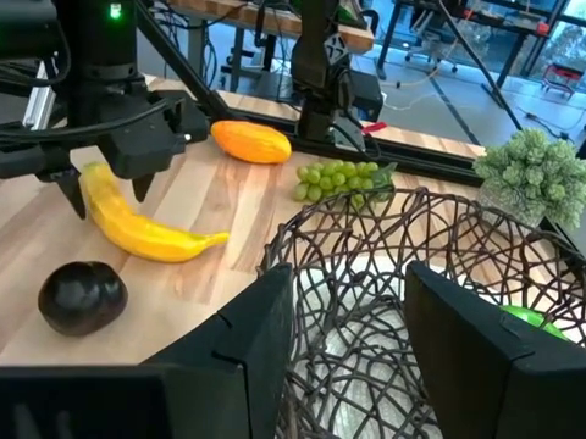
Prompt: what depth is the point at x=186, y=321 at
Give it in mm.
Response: ~349 millimeters

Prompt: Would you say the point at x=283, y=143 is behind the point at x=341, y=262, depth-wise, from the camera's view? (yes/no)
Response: yes

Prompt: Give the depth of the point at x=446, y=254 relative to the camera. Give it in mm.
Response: ~406 millimeters

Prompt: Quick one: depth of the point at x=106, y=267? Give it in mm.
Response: ~322 millimeters

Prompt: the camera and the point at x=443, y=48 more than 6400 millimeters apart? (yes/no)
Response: no

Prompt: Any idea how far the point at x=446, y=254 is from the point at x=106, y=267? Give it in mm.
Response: ~317 millimeters

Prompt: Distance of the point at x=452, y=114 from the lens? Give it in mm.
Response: ~3393 millimeters

